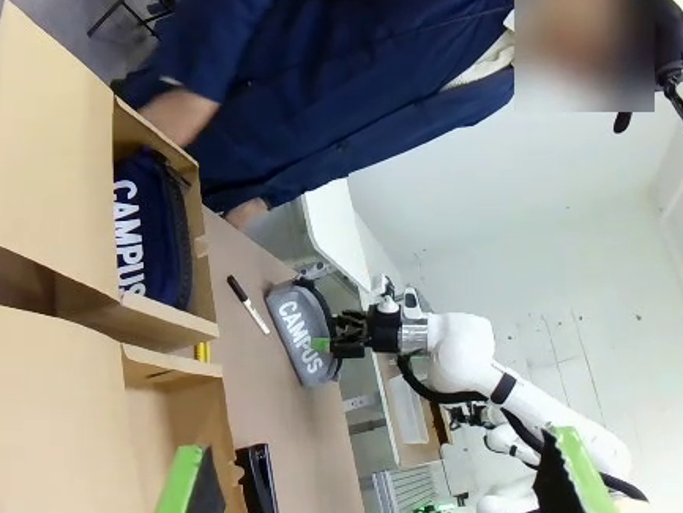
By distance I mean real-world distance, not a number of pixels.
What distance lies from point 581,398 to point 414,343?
2783 mm

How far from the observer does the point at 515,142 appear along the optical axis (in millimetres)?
3052

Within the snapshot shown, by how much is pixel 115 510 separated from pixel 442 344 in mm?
721

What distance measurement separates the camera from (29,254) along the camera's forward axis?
1.230 feet

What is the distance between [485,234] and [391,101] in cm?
303.2

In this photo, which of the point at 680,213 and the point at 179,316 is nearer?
the point at 179,316

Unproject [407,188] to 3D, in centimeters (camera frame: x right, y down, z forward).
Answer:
(38.1, -39.4, 327.9)

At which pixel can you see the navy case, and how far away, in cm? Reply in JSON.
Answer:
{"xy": [149, 242], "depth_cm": 61.1}

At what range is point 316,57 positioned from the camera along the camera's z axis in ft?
2.803

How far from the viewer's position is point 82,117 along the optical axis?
1.638 feet

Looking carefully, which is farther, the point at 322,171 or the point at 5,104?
the point at 322,171

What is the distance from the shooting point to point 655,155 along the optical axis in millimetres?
3257

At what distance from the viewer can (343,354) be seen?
1075 mm

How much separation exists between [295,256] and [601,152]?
2327 millimetres

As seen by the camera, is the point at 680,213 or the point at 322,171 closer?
the point at 322,171

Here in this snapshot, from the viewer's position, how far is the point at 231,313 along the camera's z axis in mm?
891

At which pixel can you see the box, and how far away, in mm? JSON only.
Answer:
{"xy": [43, 136], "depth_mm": 425}

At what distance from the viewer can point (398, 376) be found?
2.278 meters

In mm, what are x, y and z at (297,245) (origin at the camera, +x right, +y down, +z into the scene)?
(-136, -35, 1758)
